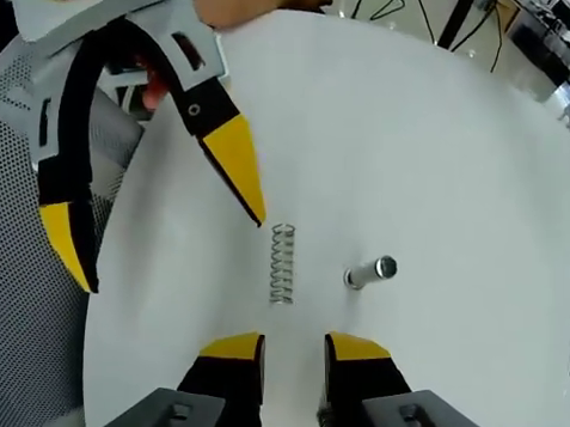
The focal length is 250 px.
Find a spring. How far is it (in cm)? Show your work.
Location: (282, 232)
Edges: (281, 303), (283, 224)
Apparent size = sqrt((283 - 281)^2 + (303 - 224)^2) = 79 px
Actual size: about 5.5 cm
Depth = focal length * actual size / apparent size = 250 * 5.5 / 79 = 17.4 cm
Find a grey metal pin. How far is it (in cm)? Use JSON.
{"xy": [384, 268], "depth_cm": 11.3}
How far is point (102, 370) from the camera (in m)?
0.141
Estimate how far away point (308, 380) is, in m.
0.146
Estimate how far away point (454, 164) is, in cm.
20.3
